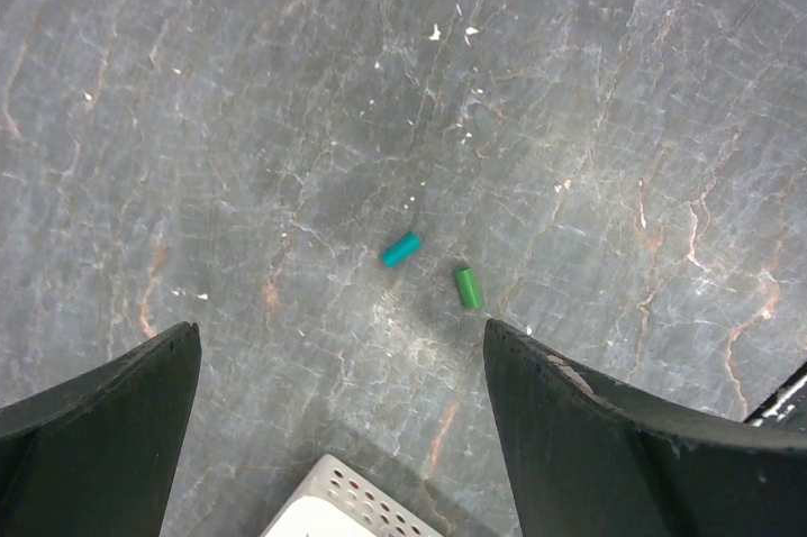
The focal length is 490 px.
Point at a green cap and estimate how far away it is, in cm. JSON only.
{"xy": [468, 287], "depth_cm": 35.6}
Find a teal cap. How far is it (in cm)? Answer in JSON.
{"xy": [400, 249], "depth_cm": 36.2}
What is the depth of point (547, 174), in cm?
34.8
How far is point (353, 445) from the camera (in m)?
0.396
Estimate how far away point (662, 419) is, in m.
0.074
